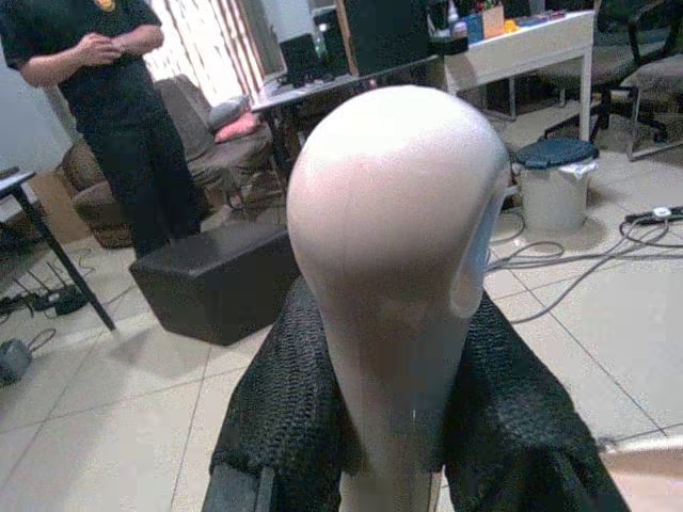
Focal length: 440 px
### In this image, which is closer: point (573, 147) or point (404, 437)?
Point (404, 437).

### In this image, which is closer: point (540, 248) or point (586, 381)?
Point (586, 381).

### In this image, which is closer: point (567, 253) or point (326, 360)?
Point (326, 360).

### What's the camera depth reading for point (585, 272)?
1.21 m.

